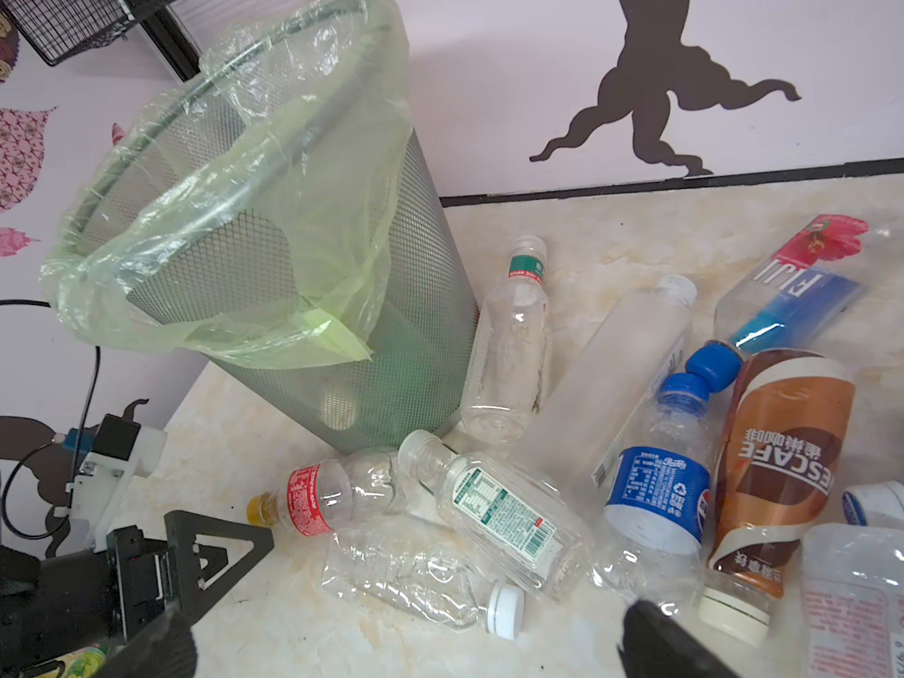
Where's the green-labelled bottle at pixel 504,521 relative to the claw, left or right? Relative to my fingers, the green-labelled bottle at pixel 504,521 is on my right.
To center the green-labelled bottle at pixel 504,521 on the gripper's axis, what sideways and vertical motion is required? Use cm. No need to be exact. In the end effector's frame, pointing the fingers straight at the green-labelled bottle at pixel 504,521 calls for a shift of 7 centimeters to the right and 13 centimeters down.
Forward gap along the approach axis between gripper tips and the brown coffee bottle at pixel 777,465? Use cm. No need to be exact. The fingertips would draw even with the brown coffee bottle at pixel 777,465 after a forward move of 14 centimeters.
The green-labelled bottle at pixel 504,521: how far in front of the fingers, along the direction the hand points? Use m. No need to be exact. Along where the gripper points, the separation between its tips and the green-labelled bottle at pixel 504,521 is 0.17 meters.
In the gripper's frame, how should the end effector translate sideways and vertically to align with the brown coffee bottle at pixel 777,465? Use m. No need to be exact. The sideways and vertical offset from the gripper's axis to the brown coffee bottle at pixel 777,465 is 0.22 meters to the right and 0.07 meters down.
